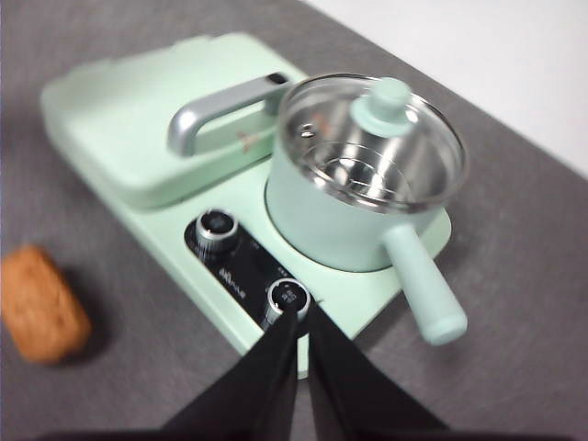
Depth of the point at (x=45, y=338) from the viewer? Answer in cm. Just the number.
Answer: 28.9
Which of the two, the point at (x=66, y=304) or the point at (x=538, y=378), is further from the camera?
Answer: point at (x=538, y=378)
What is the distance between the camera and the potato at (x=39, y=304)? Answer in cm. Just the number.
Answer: 29.4
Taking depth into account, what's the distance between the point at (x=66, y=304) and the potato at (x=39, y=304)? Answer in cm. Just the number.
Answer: 1.7
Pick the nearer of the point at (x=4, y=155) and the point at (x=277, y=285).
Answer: point at (x=277, y=285)
